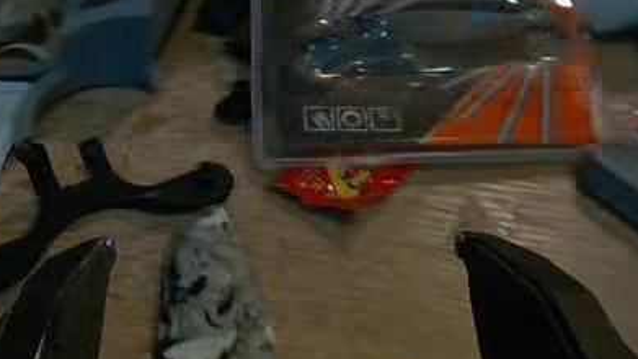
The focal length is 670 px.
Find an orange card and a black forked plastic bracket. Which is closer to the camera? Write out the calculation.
Orange card: at (423, 54), depth ≈ 24.1 cm
Black forked plastic bracket: at (67, 201), depth ≈ 21.2 cm
Comparison: 21.2 < 24.1
Closer to the camera: black forked plastic bracket
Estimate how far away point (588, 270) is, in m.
0.188
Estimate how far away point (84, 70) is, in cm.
26.5
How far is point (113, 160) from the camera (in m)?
0.230
